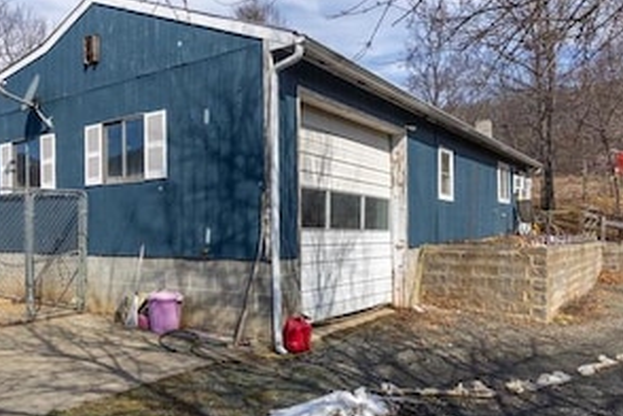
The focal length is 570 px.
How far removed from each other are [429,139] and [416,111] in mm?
1474

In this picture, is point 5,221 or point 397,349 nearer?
point 397,349

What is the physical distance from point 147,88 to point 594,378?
21.7 feet

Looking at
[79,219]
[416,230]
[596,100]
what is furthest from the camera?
[596,100]

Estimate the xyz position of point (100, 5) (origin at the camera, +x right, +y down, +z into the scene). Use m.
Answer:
(-3.42, -3.24, 8.85)

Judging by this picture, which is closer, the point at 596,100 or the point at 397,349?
the point at 397,349

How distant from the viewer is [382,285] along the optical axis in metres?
10.4

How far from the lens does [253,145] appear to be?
732 centimetres

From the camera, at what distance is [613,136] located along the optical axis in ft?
85.5

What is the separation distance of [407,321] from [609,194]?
90.5ft

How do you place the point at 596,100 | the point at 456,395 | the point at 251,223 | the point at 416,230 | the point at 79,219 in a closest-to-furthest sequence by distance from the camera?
the point at 456,395 < the point at 251,223 < the point at 79,219 < the point at 416,230 < the point at 596,100

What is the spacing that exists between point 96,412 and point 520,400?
12.1ft

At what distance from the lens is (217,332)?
7.41 metres

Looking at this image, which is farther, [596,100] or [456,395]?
[596,100]

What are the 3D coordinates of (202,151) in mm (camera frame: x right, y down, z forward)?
(-1545, -764, 7724)

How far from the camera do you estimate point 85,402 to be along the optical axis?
454cm

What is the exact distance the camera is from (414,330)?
8654mm

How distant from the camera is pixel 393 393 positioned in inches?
206

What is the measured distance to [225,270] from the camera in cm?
743

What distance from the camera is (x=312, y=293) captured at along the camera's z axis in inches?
318

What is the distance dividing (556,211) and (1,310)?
24.9 metres

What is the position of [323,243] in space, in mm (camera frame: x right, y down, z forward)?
(90, 515, 8401)

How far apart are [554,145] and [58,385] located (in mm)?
27696
